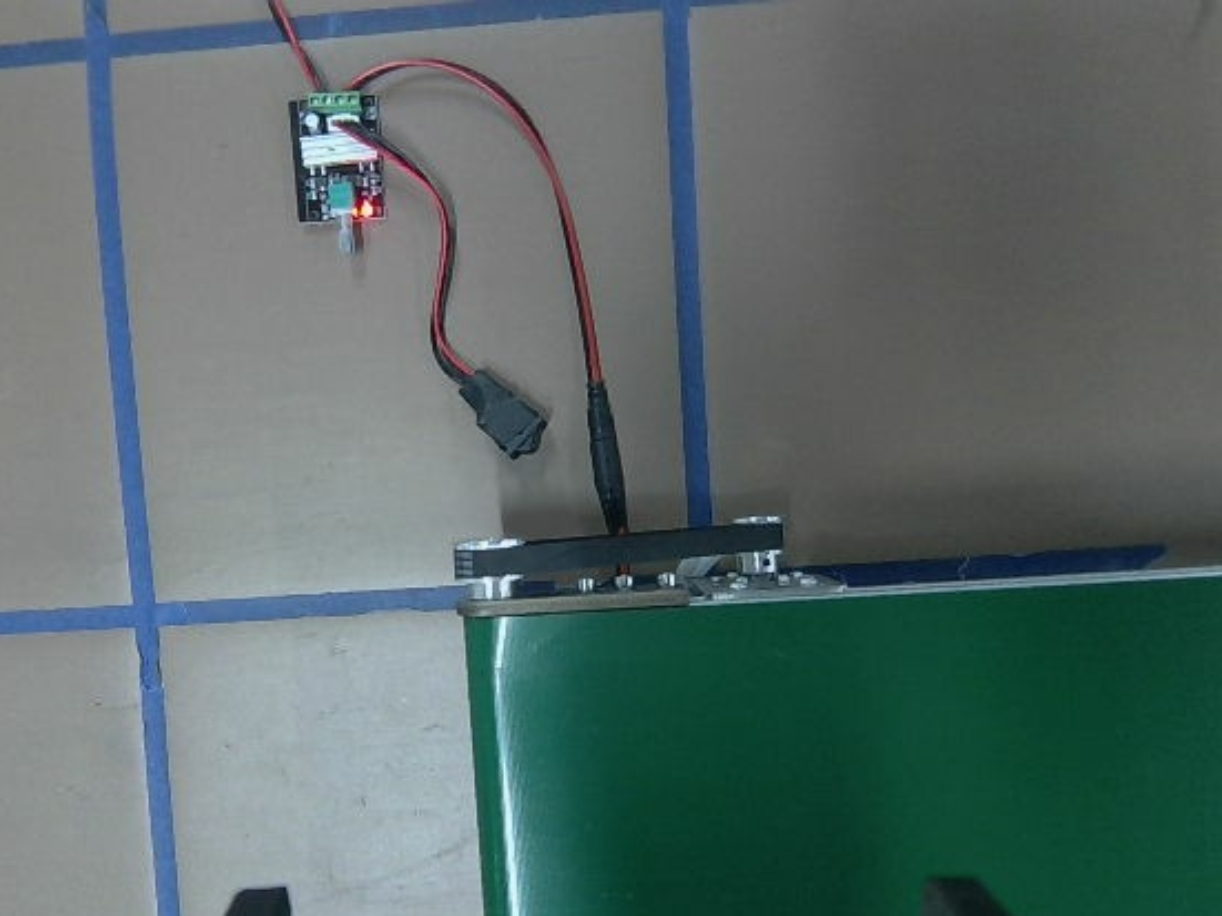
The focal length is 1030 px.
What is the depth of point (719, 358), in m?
0.421
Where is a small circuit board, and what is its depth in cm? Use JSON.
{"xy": [338, 167], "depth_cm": 41.7}
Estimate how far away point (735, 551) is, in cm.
37.9
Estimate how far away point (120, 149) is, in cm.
42.9
